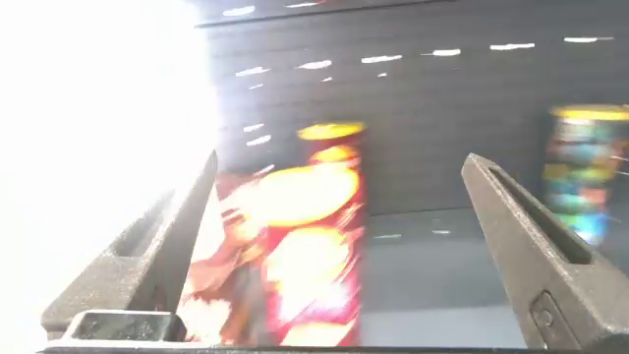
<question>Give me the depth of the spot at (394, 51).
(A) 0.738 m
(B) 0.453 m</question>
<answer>(B)</answer>
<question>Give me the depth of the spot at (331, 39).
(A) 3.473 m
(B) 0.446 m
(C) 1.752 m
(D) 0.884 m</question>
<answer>(B)</answer>
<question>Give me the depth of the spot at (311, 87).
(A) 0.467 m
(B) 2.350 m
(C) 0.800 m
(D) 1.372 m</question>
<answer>(A)</answer>
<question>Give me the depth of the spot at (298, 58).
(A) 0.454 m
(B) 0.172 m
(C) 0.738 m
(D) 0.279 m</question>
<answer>(A)</answer>
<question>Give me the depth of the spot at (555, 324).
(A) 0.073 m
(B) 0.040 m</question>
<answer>(A)</answer>
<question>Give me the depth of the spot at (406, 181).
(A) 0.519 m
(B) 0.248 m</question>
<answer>(A)</answer>
